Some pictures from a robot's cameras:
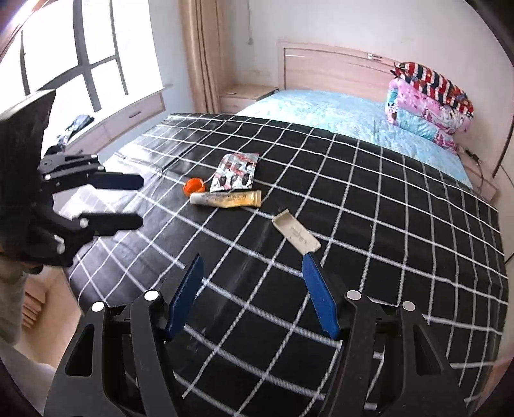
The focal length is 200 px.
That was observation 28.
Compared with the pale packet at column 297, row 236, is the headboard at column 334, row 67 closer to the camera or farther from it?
farther
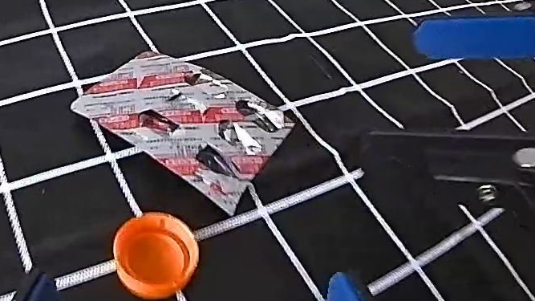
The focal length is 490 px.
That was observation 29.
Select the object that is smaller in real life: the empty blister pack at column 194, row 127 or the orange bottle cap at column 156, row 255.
the orange bottle cap
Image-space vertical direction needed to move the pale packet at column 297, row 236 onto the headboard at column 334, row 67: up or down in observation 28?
up
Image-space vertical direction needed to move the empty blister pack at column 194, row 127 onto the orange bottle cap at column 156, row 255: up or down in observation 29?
down
